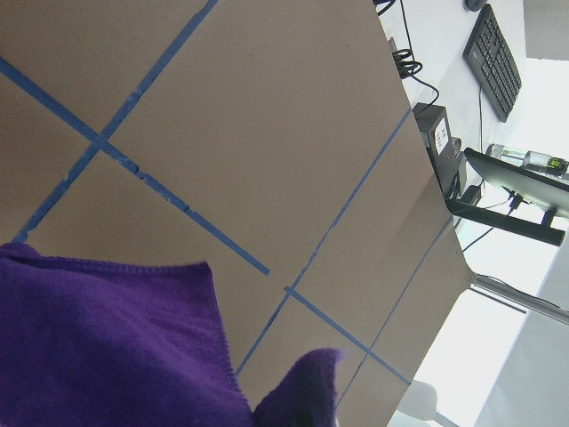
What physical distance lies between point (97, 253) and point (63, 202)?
67 millimetres

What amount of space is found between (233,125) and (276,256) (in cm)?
22.3

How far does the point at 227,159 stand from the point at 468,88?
881 millimetres

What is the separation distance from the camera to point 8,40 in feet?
1.044

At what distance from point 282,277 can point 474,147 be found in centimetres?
91.9

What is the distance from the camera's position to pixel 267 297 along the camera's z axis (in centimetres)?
64.6

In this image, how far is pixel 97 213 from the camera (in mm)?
413

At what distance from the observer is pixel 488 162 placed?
0.883 metres

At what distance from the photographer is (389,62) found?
26.53 inches

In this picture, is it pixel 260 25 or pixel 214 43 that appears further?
pixel 260 25

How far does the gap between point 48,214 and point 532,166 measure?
1370mm

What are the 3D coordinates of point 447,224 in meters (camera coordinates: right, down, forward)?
(0.424, 0.023, 1.079)

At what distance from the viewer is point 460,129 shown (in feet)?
3.833

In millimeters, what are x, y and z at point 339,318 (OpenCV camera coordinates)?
(109, 205, 830)

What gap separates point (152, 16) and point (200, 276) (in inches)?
9.84

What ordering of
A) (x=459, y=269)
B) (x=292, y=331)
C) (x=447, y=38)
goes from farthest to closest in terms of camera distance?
(x=459, y=269), (x=447, y=38), (x=292, y=331)

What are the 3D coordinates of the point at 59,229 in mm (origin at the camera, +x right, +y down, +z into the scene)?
(-214, 12, 391)

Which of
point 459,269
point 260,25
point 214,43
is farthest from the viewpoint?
point 459,269

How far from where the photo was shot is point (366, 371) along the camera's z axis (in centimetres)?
101.2

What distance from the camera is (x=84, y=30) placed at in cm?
35.3

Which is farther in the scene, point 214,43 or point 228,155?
point 228,155

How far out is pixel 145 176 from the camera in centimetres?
43.6

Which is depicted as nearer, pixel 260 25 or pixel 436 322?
pixel 260 25
